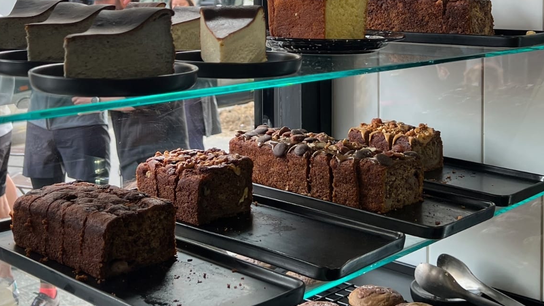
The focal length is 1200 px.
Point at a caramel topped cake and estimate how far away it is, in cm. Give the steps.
Position in the image: (331, 168)
Opposite edges: (229, 145), (421, 187)
Span in the image = √((421 − 229)² + (187 − 145)²) = 197 px
Actual span ≈ 26.2 cm
Distance from the camera = focal length × actual span ÷ span in the image = 1200 × 26.2 ÷ 197 = 159.6 cm
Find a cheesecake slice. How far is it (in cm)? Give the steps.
Position in the image: (122, 45)
Opposite edges: (66, 57), (171, 35)
Span in the image = √((171 − 66)² + (57 − 35)²) = 107 px
Actual span ≈ 10.4 cm
Distance from the camera = focal length × actual span ÷ span in the image = 1200 × 10.4 ÷ 107 = 116.6 cm
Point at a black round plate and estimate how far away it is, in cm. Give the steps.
Position in the image: (109, 87)
Opposite edges: (31, 82), (195, 81)
Span in the image = √((195 − 31)² + (82 − 81)²) = 164 px
Actual span ≈ 15.4 cm
Distance from the camera = focal length × actual span ÷ span in the image = 1200 × 15.4 ÷ 164 = 112.7 cm
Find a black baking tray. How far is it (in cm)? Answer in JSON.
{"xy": [170, 289], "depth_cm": 127.3}
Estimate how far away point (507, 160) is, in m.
1.774
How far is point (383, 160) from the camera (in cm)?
155.2
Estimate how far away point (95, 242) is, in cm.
127.8
